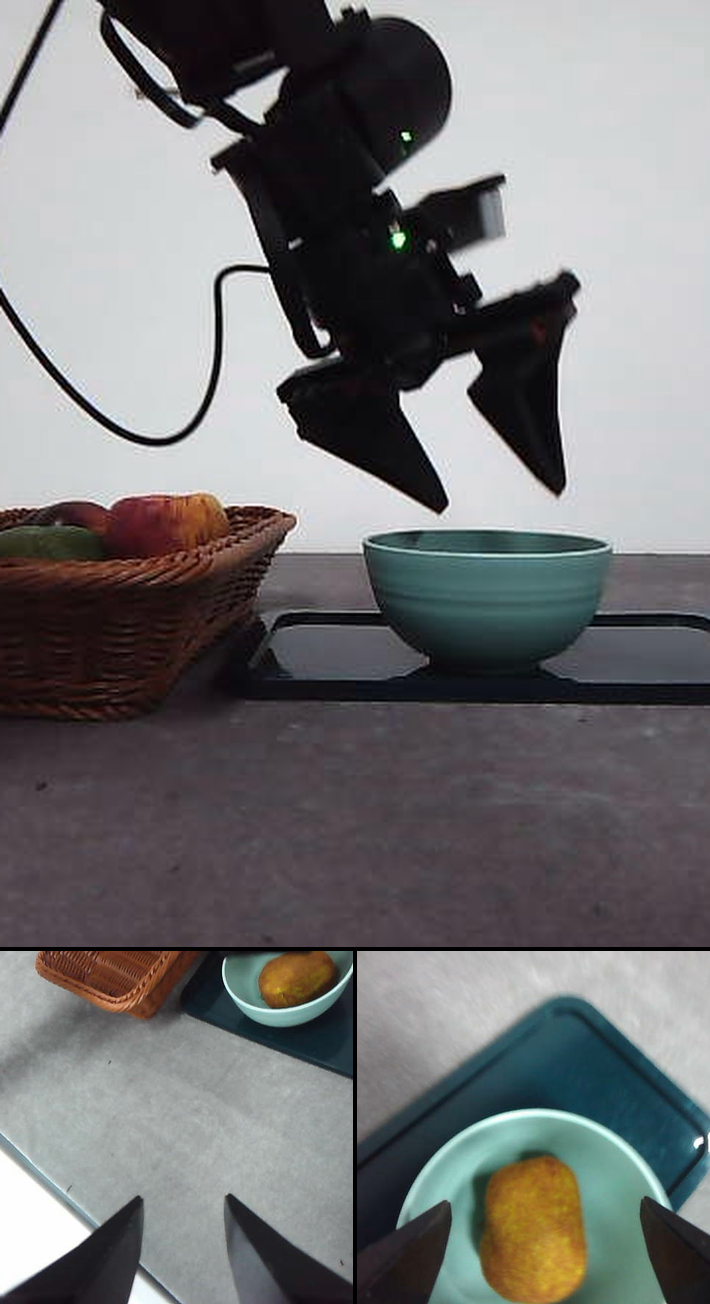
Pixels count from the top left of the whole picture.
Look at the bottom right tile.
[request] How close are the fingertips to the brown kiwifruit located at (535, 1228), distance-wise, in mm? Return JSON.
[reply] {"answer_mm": 39}
